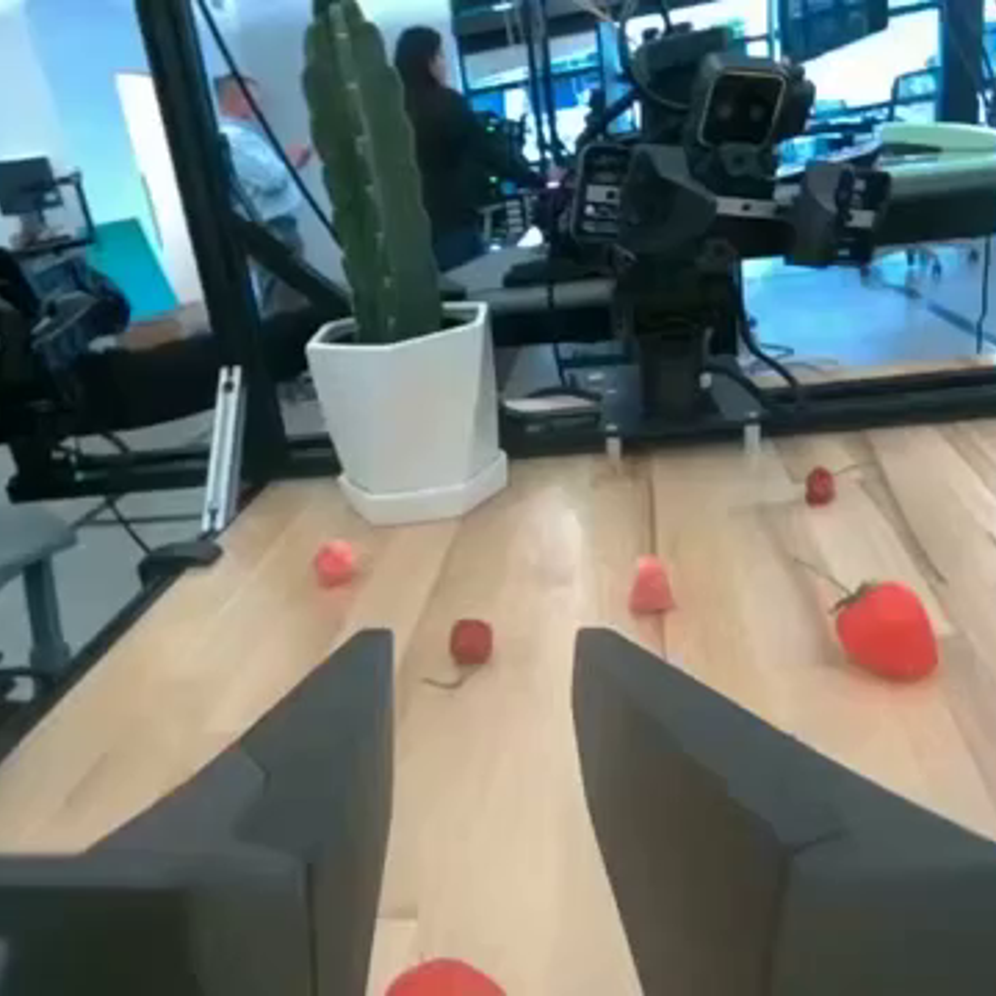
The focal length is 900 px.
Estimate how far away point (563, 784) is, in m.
0.375
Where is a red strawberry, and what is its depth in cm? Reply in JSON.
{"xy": [881, 618], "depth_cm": 39.9}
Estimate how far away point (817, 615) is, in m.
0.462
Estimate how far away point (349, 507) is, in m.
0.729
